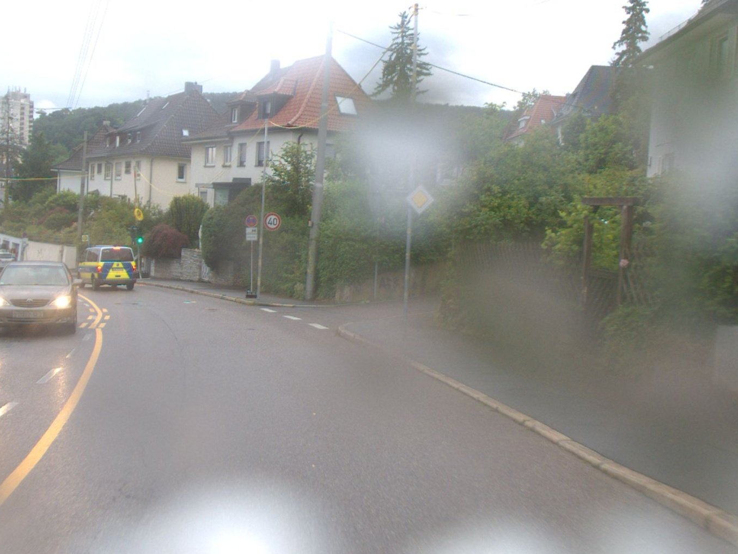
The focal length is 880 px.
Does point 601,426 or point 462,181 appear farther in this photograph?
point 462,181

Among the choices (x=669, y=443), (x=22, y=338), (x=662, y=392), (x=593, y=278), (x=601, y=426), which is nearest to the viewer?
(x=669, y=443)

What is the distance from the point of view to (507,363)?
13377 millimetres

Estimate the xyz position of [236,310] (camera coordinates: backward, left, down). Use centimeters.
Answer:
(-2670, 406, 98)

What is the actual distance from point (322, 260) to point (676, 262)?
828 inches

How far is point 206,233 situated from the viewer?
140 feet

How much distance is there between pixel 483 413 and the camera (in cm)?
942

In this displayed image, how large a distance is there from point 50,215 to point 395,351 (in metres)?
69.0

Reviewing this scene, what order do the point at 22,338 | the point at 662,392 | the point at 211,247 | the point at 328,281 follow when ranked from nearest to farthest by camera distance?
the point at 662,392
the point at 22,338
the point at 328,281
the point at 211,247

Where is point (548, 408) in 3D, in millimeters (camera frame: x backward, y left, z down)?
(-9340, -1875, 1304)

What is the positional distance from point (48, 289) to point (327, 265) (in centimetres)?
1335

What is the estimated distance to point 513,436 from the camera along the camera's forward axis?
8.12m

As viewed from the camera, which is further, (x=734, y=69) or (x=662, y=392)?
(x=734, y=69)

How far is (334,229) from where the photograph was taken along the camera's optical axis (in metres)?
29.8

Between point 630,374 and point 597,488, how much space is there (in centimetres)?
608

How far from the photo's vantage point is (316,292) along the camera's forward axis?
31399mm

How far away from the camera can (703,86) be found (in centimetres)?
2569

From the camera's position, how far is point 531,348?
614 inches

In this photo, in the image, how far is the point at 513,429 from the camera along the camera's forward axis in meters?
8.47

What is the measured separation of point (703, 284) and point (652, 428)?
284cm

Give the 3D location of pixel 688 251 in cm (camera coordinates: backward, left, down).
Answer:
(-1079, -382, -30)

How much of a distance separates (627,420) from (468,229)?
1263cm

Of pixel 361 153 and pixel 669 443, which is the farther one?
pixel 361 153
